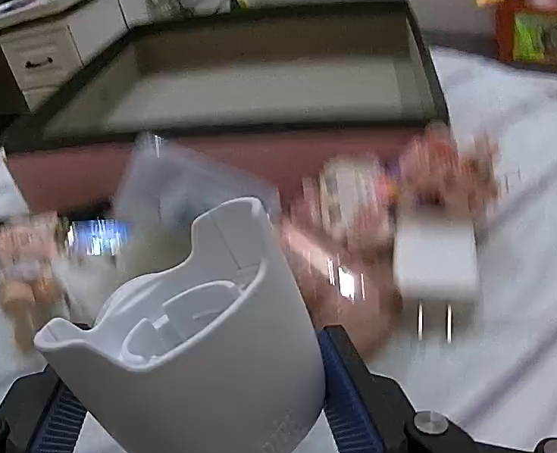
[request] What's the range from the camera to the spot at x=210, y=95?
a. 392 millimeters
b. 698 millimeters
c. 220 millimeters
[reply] a. 392 millimeters
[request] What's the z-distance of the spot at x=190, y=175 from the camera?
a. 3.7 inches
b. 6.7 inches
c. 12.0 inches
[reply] b. 6.7 inches
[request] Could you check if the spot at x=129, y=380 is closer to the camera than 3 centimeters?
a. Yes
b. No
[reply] b. No
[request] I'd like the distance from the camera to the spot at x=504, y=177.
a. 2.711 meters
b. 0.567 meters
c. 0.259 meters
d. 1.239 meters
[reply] c. 0.259 meters
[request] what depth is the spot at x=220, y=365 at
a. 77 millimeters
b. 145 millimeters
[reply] a. 77 millimeters
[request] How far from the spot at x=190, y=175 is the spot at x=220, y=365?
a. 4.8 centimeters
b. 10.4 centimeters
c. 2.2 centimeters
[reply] b. 10.4 centimeters
